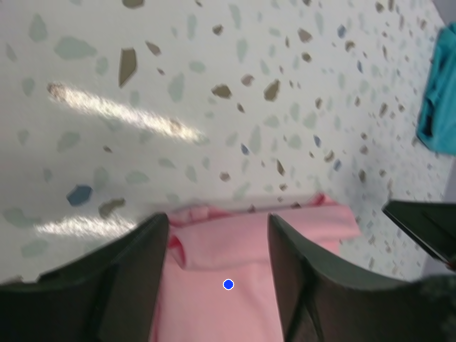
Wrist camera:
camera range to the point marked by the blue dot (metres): 0.249
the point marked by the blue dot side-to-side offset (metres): 0.004 right
